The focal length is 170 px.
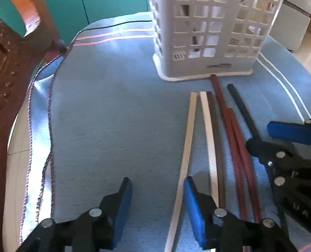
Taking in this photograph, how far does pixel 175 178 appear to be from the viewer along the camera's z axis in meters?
0.128

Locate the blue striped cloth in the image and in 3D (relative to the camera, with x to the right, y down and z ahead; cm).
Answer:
(108, 102), at (-4.8, -2.6, 16.5)

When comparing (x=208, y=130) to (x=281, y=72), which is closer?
(x=208, y=130)

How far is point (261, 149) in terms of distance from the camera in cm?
11.6

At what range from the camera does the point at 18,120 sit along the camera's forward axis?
737mm

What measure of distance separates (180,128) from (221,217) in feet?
0.315

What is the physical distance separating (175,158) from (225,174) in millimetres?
47

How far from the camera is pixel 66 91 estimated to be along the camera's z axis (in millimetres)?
159

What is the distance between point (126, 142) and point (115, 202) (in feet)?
0.216

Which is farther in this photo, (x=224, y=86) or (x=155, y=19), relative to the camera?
(x=224, y=86)

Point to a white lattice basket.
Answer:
[211,21]

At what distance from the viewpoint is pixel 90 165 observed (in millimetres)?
125

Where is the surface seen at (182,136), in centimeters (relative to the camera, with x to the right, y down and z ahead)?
(2.4, 0.9, 14.9)

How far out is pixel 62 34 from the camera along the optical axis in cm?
96.2

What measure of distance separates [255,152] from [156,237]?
4.28 inches

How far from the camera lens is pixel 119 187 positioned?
4.74 inches

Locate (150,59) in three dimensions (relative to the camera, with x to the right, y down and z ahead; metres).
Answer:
(-0.007, -0.091, 0.212)

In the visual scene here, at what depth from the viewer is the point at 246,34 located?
14.2 cm

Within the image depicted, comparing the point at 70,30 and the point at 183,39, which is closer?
the point at 183,39
